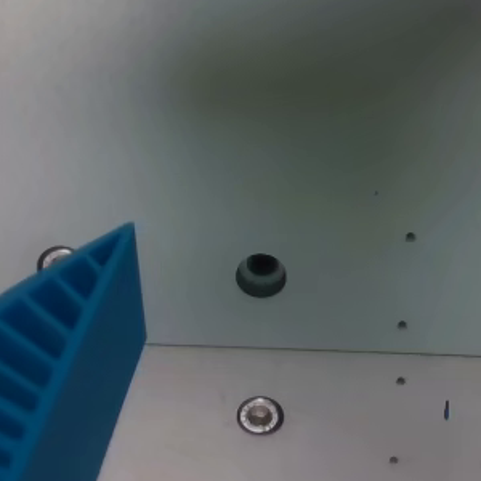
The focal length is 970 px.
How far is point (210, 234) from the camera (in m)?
0.290
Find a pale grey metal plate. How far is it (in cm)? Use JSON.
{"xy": [334, 21], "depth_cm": 26.3}
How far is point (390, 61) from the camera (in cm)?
26.8
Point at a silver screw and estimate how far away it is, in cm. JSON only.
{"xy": [262, 416], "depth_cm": 31.8}
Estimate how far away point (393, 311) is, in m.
0.302
